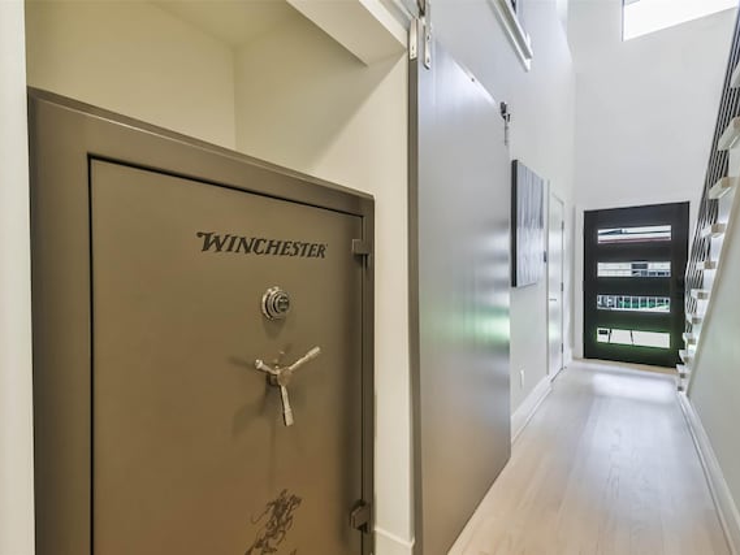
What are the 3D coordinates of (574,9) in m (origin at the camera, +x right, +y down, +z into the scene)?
(2.94, -3.86, 5.19)

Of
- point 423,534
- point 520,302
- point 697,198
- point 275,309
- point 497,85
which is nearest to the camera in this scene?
point 275,309

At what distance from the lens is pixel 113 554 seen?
0.74 metres

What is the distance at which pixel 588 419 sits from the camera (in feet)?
9.55

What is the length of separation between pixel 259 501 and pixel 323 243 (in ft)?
2.62

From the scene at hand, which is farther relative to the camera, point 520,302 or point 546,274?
point 546,274

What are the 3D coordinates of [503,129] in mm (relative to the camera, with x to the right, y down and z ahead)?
(813, -899, 2184)

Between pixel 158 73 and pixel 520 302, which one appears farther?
pixel 520 302

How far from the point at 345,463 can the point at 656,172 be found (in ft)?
17.7

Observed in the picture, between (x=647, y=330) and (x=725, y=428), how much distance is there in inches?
129

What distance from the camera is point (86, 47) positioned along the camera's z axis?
1.50 m

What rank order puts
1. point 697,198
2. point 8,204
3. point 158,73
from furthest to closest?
point 697,198 > point 158,73 > point 8,204

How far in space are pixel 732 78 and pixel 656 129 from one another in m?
3.86

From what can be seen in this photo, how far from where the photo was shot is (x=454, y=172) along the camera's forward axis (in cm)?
158

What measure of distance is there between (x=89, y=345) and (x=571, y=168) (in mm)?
5690

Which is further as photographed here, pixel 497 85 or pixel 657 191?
pixel 657 191

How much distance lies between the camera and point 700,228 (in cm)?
250

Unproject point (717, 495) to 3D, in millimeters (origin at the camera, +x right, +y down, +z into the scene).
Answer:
(1729, 1089, 1792)

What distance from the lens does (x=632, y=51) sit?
4.86m

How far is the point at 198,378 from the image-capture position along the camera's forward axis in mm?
877

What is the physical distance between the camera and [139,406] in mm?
775

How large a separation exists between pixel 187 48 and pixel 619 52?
5701mm

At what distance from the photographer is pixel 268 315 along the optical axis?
103cm
